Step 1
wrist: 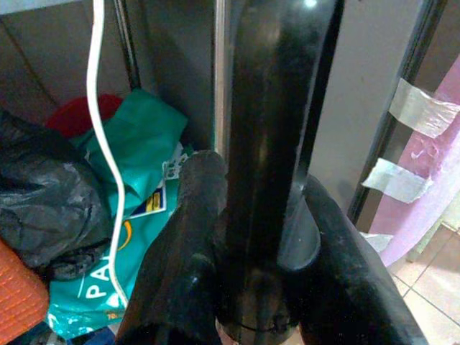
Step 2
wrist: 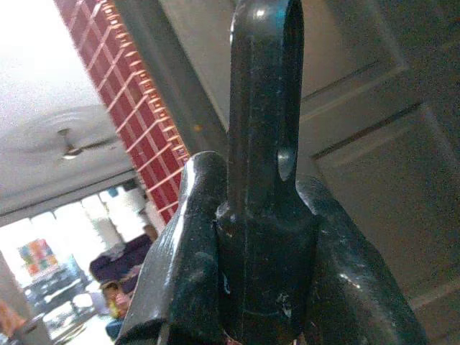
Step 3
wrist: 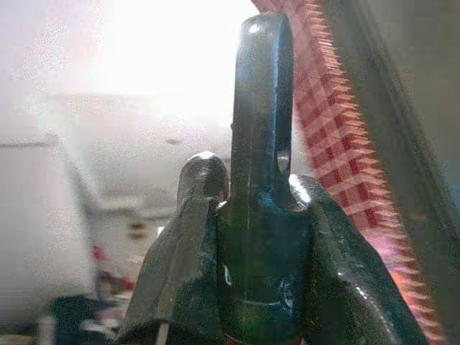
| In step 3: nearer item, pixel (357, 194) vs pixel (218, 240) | pixel (218, 240) |
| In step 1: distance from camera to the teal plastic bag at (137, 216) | 482 millimeters |
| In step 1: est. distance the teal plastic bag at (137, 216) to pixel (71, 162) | 135 millimeters |
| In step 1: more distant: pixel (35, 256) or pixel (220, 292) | pixel (35, 256) |
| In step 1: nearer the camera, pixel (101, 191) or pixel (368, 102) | pixel (368, 102) |
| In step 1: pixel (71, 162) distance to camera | 399 millimeters |
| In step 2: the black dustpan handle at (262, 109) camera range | 57 millimeters |
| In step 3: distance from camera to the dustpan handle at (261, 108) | 65 millimeters |
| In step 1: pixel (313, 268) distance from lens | 58 millimeters |
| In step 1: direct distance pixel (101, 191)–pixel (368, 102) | 376 millimeters |
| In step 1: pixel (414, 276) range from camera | 874 millimeters |
